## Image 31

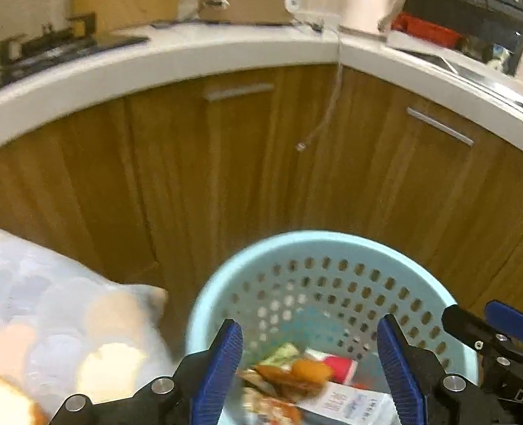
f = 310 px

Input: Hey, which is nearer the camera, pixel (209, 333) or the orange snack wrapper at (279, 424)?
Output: pixel (209, 333)
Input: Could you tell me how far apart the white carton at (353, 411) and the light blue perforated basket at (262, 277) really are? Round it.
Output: 0.20 meters
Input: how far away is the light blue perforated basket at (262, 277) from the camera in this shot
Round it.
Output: 0.34 meters
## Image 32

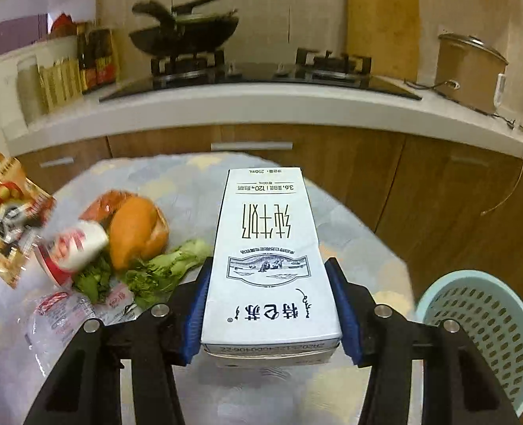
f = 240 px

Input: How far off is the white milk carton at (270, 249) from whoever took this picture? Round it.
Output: 0.11 meters
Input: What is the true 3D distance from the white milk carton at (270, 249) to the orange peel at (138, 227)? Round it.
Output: 0.17 meters
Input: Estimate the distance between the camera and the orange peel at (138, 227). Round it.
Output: 0.22 meters
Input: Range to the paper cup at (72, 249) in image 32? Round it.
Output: 0.18 meters
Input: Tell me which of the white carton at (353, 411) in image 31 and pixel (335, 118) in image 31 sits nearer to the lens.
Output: the white carton at (353, 411) in image 31
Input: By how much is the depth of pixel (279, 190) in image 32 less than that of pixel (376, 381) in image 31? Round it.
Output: 0.22 meters
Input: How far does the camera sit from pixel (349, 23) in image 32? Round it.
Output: 0.64 meters
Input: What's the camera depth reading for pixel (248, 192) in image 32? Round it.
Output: 0.15 meters
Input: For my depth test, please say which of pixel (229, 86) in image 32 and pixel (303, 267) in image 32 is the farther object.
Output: pixel (229, 86) in image 32
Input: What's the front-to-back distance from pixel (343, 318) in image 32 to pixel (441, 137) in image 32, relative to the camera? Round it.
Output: 0.30 meters
